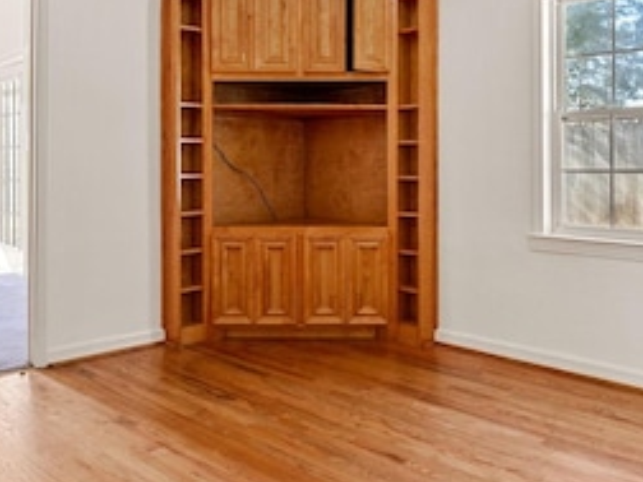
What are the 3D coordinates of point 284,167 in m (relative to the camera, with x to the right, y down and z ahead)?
(-0.27, -0.57, 5.19)

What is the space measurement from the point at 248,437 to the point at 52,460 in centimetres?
75

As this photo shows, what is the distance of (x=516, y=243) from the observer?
4123 millimetres

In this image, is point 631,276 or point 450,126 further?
point 450,126

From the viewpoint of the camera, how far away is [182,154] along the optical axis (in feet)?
14.9

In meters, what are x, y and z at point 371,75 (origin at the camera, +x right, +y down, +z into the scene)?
(0.32, -1.08, 4.46)

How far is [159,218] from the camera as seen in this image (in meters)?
4.50

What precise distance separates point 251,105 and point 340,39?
72 centimetres

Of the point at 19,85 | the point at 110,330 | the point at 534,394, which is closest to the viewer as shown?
the point at 534,394

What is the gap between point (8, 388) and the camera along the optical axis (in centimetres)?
364

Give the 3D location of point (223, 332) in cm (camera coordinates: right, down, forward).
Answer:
(-64, 57, 470)

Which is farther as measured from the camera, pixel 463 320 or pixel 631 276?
pixel 463 320

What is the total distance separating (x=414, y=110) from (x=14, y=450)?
2.94 meters

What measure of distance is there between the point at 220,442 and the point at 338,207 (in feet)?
7.96

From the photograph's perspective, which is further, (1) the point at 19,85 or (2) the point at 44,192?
(1) the point at 19,85

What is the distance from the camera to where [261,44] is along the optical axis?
4440 millimetres

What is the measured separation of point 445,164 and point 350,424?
6.29ft

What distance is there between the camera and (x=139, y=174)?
173 inches

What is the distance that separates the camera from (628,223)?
375cm

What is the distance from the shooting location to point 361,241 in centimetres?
452

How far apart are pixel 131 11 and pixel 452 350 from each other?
9.41 ft

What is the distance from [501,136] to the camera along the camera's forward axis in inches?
162

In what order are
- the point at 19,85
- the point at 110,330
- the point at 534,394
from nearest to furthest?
the point at 534,394, the point at 110,330, the point at 19,85
